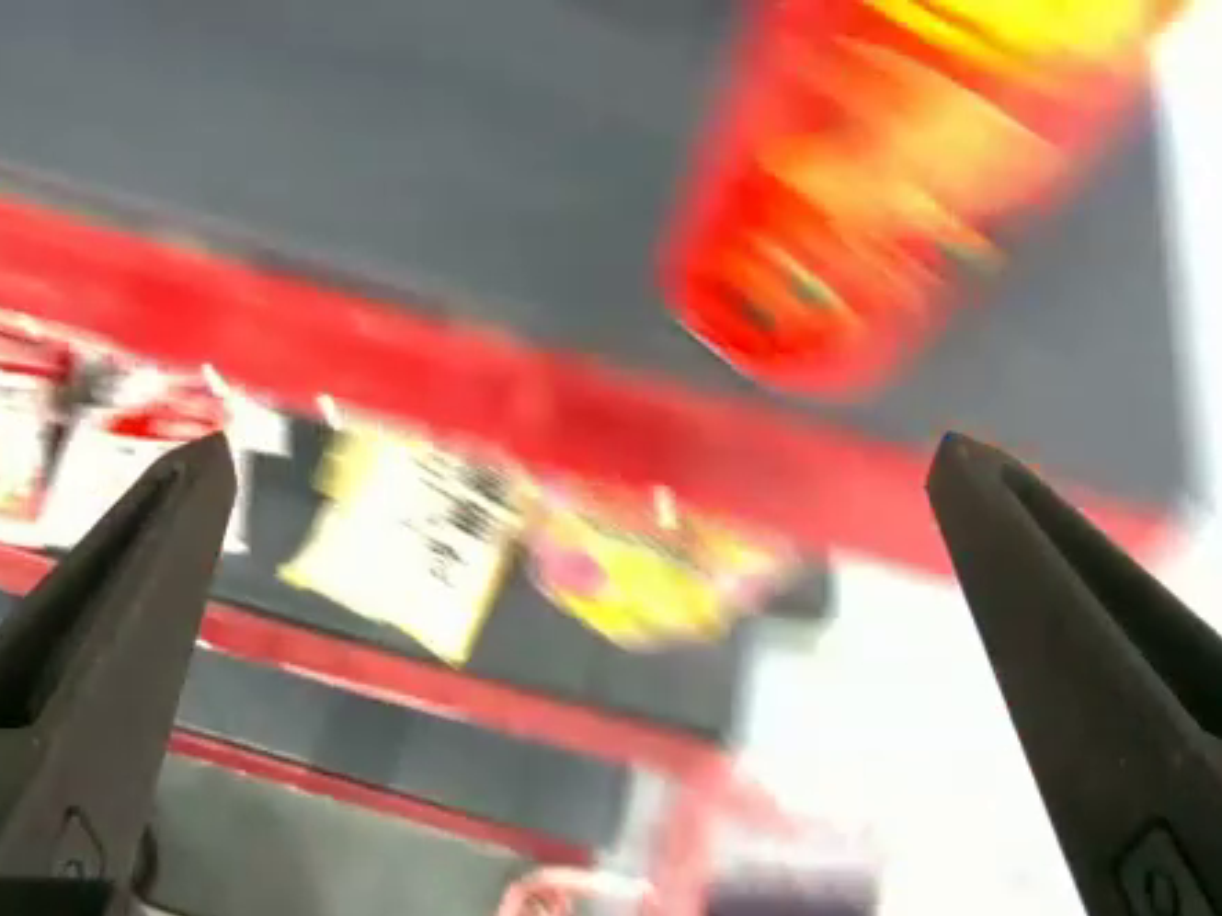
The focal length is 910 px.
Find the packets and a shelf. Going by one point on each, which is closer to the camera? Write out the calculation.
Packets: at (431, 539), depth: about 64.2 cm
Shelf: at (183, 277), depth: about 25.5 cm
Comparison: 25.5 < 64.2
Answer: shelf
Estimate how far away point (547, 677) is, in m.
0.634
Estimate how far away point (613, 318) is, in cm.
25.3
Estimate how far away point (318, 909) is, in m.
1.029
